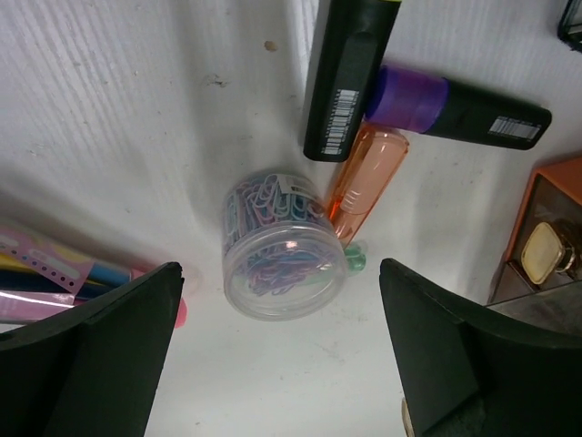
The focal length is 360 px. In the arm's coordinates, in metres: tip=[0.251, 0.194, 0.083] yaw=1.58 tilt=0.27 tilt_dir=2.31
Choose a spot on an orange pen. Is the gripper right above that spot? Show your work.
Orange pen: at (378, 152)
Where the gripper would land: (274, 245)
Offset right in the image ≈ 0.059 m
Offset up in the image ≈ 0.021 m
Image right, in the arm's axes = (cos(yaw), sin(yaw)) = (cos(1.58), sin(1.58)) = (-0.009, 1.000)
Image up, in the arm's axes = (-sin(yaw), cos(yaw)) = (-1.000, -0.009)
Move = offset right · image right + offset up · image up = 0.059 · (-0.009, 1.000) + 0.021 · (-1.000, -0.009) = (-0.022, 0.059) m
New position = tip + move = (0.251, 0.194) + (-0.022, 0.059) = (0.229, 0.253) m
Length of the move = √((-0.022)² + 0.059²) = 0.063 m
Lined up (within 0.02 m)? 0.063 ≥ 0.02, so no
